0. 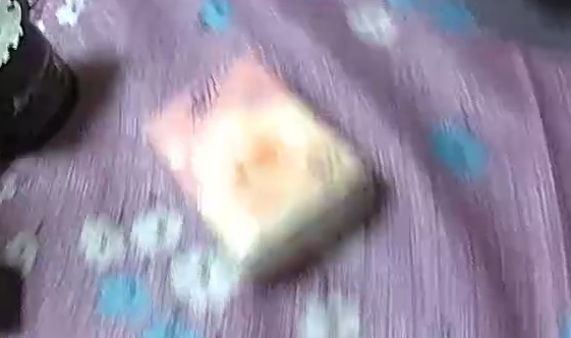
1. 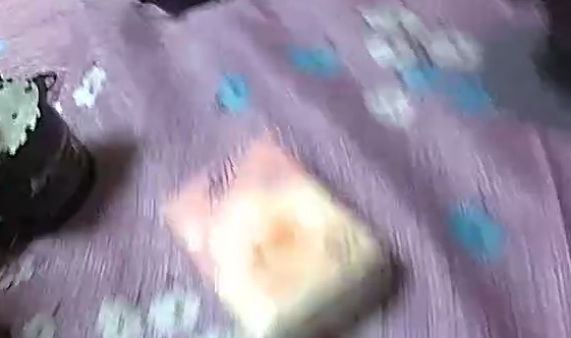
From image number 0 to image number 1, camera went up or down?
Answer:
Up.
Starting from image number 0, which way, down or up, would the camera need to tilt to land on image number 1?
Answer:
Up.
